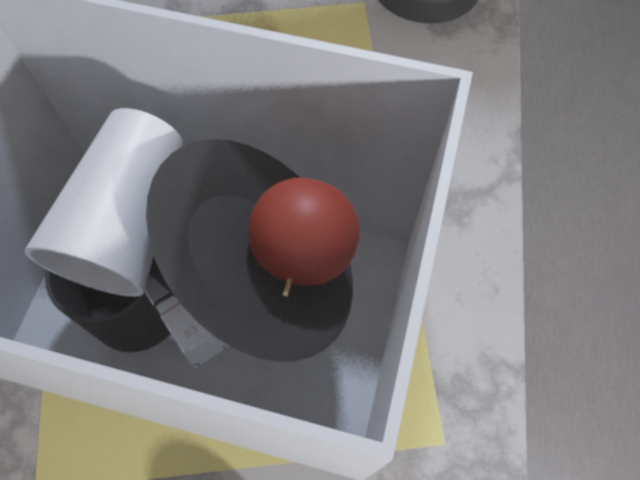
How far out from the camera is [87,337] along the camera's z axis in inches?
19.16

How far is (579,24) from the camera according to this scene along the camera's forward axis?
1822 mm

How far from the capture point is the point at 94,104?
0.446m

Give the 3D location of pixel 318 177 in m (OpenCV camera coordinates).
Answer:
(-0.001, -0.047, 0.457)

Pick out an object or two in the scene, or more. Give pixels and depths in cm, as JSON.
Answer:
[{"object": "cup", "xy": [107, 207], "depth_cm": 32.4}]

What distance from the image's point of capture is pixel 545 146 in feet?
5.413

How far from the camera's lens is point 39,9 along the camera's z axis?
36.1 centimetres

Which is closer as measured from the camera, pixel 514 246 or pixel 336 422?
pixel 336 422

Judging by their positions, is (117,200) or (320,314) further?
(320,314)

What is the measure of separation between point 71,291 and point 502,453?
0.344 metres

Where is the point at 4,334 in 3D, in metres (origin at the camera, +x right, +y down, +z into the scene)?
(-0.246, 0.074, 0.472)

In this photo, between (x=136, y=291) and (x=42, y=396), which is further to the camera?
(x=42, y=396)

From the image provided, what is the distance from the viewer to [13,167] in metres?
0.435

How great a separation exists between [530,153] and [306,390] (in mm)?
1355

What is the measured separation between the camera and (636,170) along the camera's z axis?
1.617 metres

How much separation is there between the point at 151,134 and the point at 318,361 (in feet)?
0.734

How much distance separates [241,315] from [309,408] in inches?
6.24

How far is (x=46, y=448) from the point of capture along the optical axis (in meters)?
0.456
